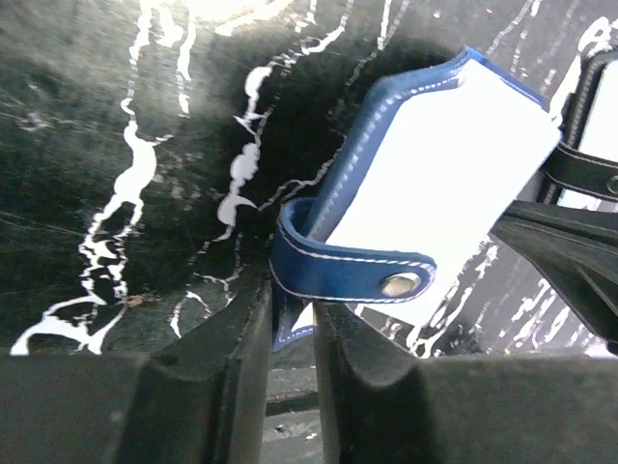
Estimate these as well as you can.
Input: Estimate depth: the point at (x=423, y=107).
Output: 0.110 metres, roughly.
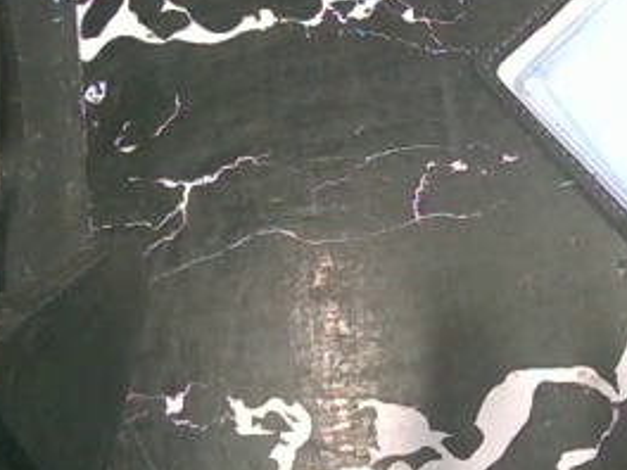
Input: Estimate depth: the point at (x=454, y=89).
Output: 0.273 metres, roughly.
